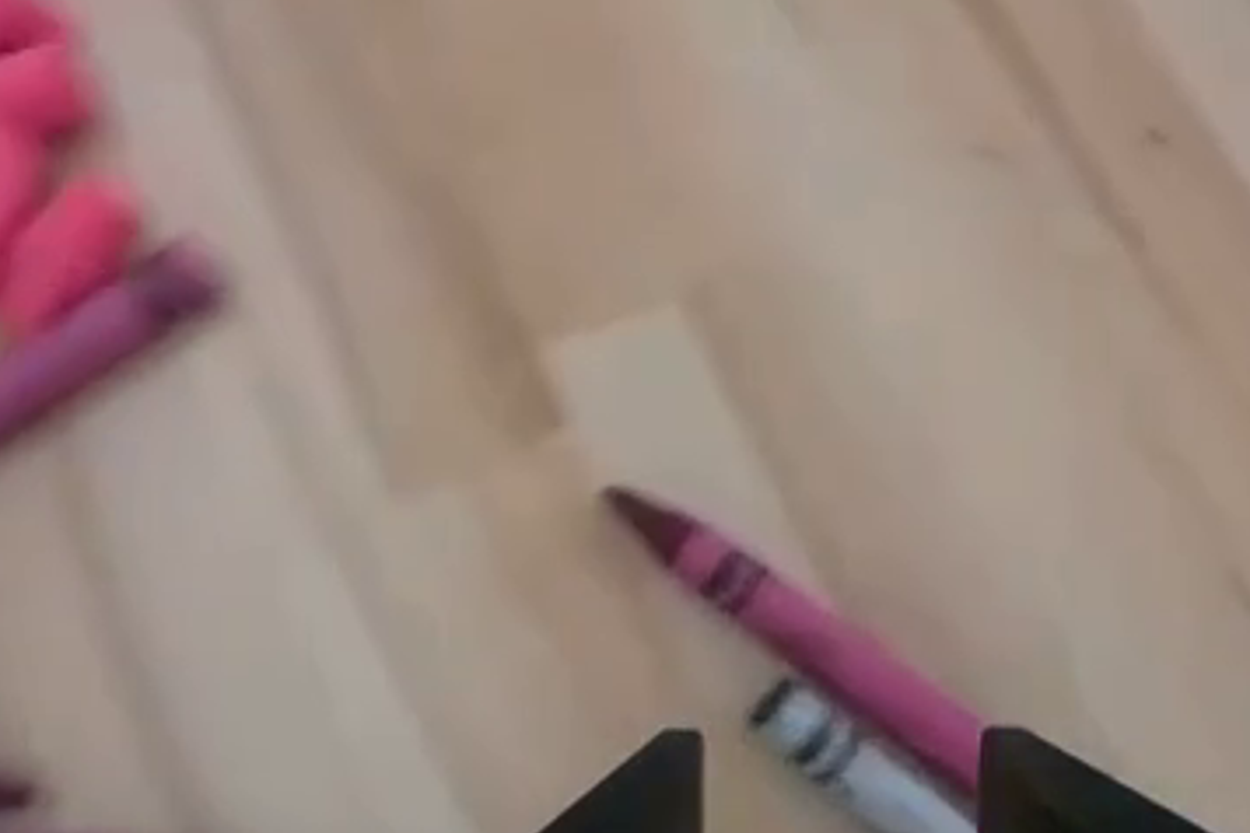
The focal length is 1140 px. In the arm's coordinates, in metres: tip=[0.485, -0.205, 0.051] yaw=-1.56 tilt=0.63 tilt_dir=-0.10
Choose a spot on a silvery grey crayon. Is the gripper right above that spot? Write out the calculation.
Silvery grey crayon: pixel (856, 778)
Going straight down, the gripper lands at: (802, 801)
Offset right in the picture ≈ 0.008 m
Offset up in the picture ≈ 0.003 m
Picture right, in the arm's axes = (cos(yaw), sin(yaw)) = (cos(-1.56), sin(-1.56)) = (0.011, -1.000)
Picture up, in the arm's axes = (-sin(yaw), cos(yaw)) = (1.000, 0.011)
Move = offset right · picture right + offset up · picture up = 0.008 · (0.011, -1.000) + 0.003 · (1.000, 0.011) = (0.003, -0.008) m
Goal = tip + move = (0.485, -0.205) + (0.003, -0.008) = (0.488, -0.213) m
Distance to move = √(0.003² + (-0.008)²) = 0.009 m
Lined up (within 0.02 m)? 0.009 < 0.02, so yes
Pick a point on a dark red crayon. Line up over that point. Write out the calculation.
Dark red crayon: pixel (789, 631)
Going straight down, the gripper lands at: (802, 801)
Offset right in the picture ≈ -0.002 m
Offset up in the picture ≈ 0.022 m
Picture right, in the arm's axes = (cos(yaw), sin(yaw)) = (cos(-1.56), sin(-1.56)) = (0.011, -1.000)
Picture up, in the arm's axes = (-sin(yaw), cos(yaw)) = (1.000, 0.011)
Move = offset right · picture right + offset up · picture up = -0.002 · (0.011, -1.000) + 0.022 · (1.000, 0.011) = (0.022, 0.002) m
Goal = tip + move = (0.485, -0.205) + (0.022, 0.002) = (0.507, -0.203) m
Distance to move = √(0.022² + 0.002²) = 0.022 m
Lined up before the move (within 0.02 m)? 0.022 ≥ 0.02, so no
